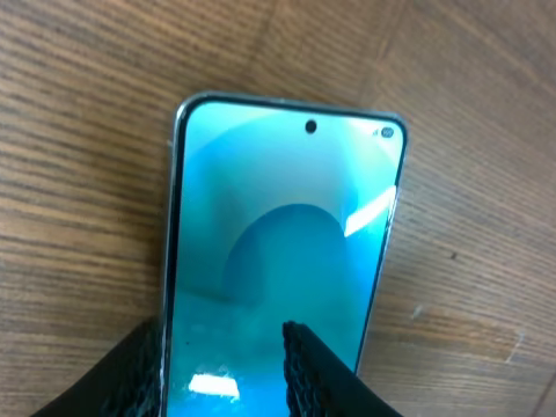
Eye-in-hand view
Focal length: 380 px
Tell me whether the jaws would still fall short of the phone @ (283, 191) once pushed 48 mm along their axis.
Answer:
nope
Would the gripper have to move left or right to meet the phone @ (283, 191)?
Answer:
right
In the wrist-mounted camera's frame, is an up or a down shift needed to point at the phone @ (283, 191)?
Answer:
up
